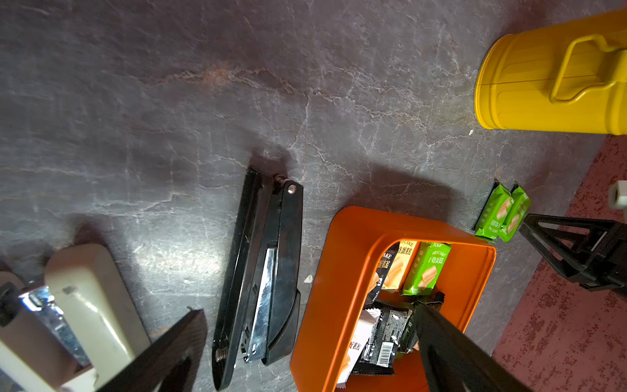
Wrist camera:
Q1. Which is nearer to the camera, would you say: the yellow pen bucket or the green packet located at [521, 204]?
A1. the yellow pen bucket

Q2. Quick one: is the long black metal stapler under 100 mm wide?
A2. yes

Q3. What's the camera's distance to the long black metal stapler? Give it in millimeters.
A3. 161 mm

Q4. Next: overall length of the long black metal stapler. Give it in millimeters.
A4. 137 mm

